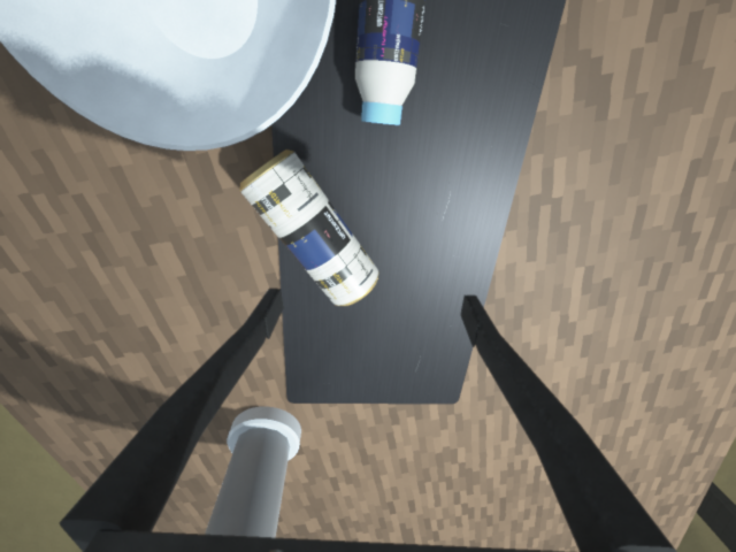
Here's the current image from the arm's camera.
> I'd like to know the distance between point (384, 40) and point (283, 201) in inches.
5.0 inches.
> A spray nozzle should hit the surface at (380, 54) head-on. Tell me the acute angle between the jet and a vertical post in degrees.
18 deg.
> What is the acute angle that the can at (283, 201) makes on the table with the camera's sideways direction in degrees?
57 deg.
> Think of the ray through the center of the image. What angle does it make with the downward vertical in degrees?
27 deg.
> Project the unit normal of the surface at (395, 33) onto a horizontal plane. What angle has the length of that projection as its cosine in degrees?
85 deg.
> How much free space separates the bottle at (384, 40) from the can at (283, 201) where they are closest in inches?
2.2 inches.
